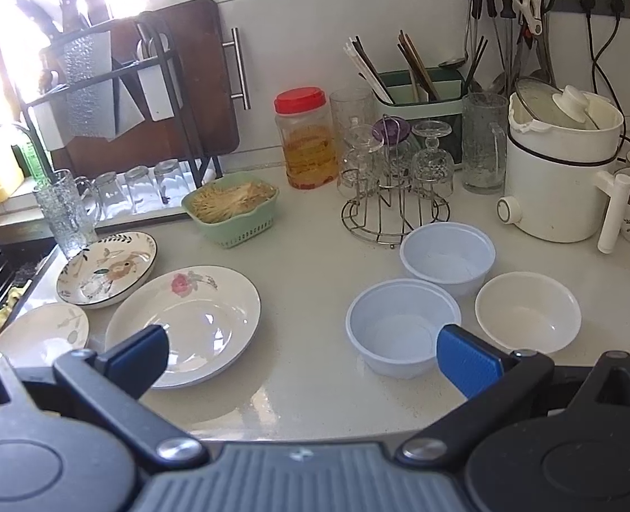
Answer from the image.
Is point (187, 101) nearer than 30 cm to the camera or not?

No.

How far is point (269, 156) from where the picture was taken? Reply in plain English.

Roughly 83.4 cm from the viewpoint.

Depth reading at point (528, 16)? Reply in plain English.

Depth: 53.6 cm.

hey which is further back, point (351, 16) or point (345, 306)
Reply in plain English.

Point (351, 16), I'd say.

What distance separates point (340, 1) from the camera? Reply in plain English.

It's roughly 64.3 cm from the lens.

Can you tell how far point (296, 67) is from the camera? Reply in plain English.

Its depth is about 71.7 cm.

